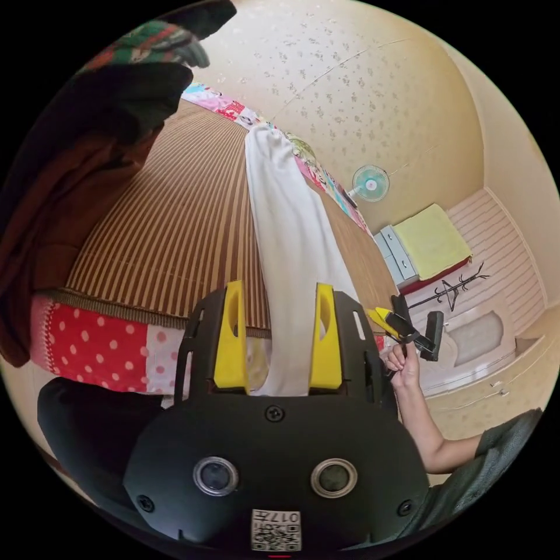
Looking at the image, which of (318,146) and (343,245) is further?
(318,146)

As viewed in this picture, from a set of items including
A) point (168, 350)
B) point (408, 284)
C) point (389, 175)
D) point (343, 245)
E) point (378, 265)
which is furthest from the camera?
point (408, 284)

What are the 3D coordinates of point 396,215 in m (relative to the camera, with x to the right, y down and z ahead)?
(2.076, -1.274, 2.385)

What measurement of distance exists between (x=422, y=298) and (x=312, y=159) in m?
2.943

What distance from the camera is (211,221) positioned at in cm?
26.6

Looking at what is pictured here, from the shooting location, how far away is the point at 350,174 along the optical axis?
175.5 cm

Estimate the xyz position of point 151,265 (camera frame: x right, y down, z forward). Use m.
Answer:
(-0.166, -0.027, 0.170)

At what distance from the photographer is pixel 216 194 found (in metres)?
0.301

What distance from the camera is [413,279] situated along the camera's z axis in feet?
7.336

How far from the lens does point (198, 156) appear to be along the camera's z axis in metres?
0.316

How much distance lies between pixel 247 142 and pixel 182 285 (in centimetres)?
68.5

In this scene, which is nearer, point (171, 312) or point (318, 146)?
point (171, 312)

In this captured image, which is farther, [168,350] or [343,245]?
[343,245]

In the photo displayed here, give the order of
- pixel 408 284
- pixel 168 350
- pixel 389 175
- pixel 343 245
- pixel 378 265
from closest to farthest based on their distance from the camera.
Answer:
1. pixel 168 350
2. pixel 343 245
3. pixel 378 265
4. pixel 389 175
5. pixel 408 284

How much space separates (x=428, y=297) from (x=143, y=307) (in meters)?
3.563

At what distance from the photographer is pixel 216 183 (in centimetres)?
31.9

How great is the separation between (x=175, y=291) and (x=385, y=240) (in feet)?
10.688

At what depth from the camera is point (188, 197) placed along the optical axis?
9.91 inches

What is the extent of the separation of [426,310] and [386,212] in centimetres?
192.7

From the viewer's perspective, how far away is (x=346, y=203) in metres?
1.519

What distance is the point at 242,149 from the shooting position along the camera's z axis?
1.633 ft

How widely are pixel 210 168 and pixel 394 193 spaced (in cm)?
279.9

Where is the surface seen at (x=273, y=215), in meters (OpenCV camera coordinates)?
(-0.021, -0.168, 0.370)
